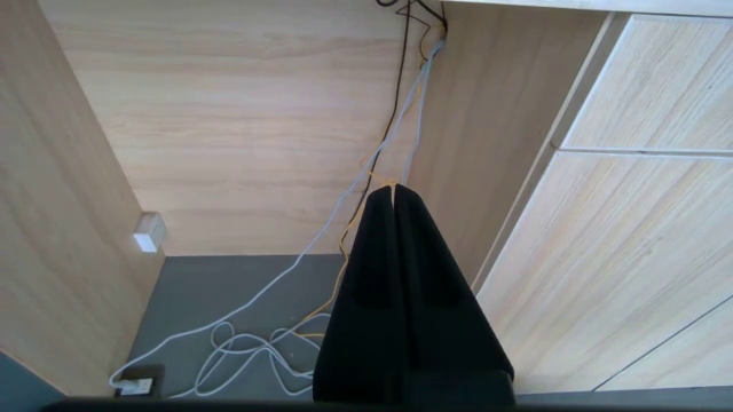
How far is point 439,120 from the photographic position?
0.736 meters

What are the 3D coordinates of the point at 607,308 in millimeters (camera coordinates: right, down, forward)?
(399, 147, 633)

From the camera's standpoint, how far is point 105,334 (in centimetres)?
91.4

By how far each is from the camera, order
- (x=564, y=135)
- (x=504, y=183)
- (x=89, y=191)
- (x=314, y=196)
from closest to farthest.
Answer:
1. (x=564, y=135)
2. (x=504, y=183)
3. (x=89, y=191)
4. (x=314, y=196)

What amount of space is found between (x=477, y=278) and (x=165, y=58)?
0.718m

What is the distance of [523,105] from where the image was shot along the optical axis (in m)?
0.434

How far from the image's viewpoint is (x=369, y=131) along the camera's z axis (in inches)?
35.86

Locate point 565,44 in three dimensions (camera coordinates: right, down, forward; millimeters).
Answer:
(188, -163, 359)

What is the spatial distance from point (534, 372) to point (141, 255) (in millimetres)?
1010

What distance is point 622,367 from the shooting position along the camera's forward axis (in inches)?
32.87

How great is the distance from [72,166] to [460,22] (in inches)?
31.25

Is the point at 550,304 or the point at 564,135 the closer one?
the point at 564,135

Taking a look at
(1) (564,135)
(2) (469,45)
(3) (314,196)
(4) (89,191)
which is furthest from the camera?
(3) (314,196)

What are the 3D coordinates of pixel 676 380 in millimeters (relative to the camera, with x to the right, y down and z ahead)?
(733, 378, 916)

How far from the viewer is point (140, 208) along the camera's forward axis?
3.393ft

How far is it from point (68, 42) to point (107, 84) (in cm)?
8.9

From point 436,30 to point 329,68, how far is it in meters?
0.225

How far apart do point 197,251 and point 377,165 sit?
0.634 metres

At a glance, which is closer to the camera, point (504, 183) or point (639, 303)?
point (504, 183)

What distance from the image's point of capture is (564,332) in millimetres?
688

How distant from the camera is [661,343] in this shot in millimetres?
758

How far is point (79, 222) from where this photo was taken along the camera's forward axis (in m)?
0.810

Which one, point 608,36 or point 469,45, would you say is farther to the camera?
point 469,45
